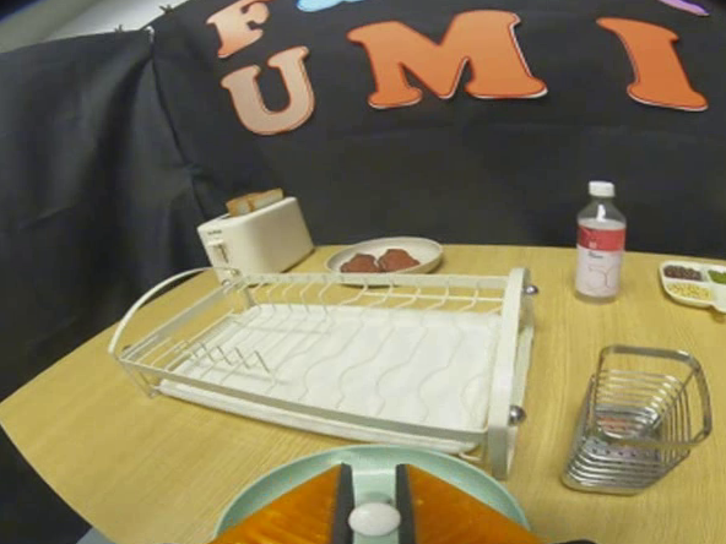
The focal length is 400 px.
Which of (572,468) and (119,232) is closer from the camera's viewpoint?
(572,468)

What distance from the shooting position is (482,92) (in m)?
0.595

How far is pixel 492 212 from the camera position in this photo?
691mm

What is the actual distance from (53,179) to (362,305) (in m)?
0.917

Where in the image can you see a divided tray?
(713, 284)

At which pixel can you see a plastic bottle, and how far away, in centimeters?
(600, 240), 40.5 centimeters

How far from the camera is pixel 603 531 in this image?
18.1 centimetres

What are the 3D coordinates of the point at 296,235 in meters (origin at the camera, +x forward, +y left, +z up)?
(0.771, 0.128, 0.083)

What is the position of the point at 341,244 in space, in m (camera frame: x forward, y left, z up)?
(0.893, 0.047, 0.072)

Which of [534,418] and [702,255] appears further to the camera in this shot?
[702,255]

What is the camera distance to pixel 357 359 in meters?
0.425

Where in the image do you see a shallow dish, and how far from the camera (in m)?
(385, 255), 0.695 m

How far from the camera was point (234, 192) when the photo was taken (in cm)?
98.7

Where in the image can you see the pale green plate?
[370, 466]

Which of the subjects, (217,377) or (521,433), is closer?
(521,433)

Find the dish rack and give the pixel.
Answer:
(352, 360)

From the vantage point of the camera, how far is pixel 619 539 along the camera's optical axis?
169 millimetres

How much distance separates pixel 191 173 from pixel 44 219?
1.437 feet

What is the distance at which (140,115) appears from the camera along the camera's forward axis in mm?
918

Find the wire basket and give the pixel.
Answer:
[643, 418]

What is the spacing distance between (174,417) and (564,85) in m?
0.764

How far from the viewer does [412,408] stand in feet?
1.103

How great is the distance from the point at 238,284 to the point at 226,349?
0.388 ft
